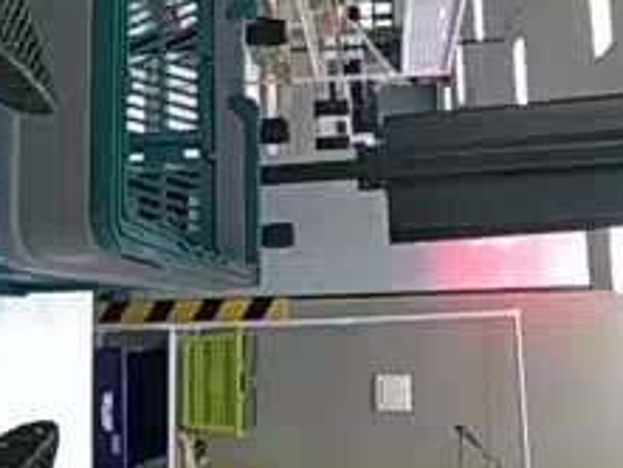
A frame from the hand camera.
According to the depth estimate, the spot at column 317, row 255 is 2.33 metres from the camera.
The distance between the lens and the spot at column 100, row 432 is 1.72 metres.
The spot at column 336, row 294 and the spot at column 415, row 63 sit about 0.98 metres from each other.
